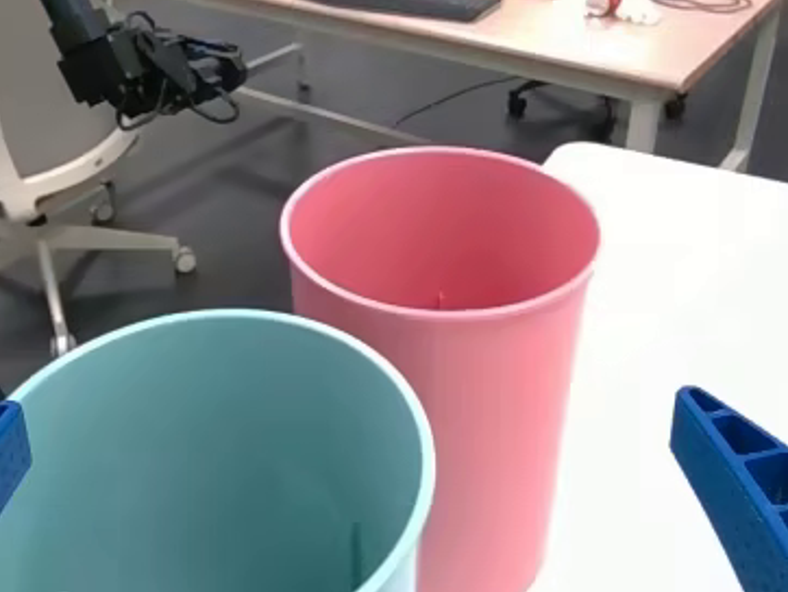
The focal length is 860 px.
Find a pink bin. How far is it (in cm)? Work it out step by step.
Position in the image: (482, 288)
Opposite edges: (400, 151), (548, 519)
Apparent span = √((548 − 400)² + (519 − 151)²) = 397 px
Actual span ≈ 22.2 cm
Distance = focal length × actual span ÷ apparent span = 860 × 22.2 ÷ 397 = 48.1 cm
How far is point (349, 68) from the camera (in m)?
3.590
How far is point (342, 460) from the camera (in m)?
0.370
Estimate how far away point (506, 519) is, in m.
0.443
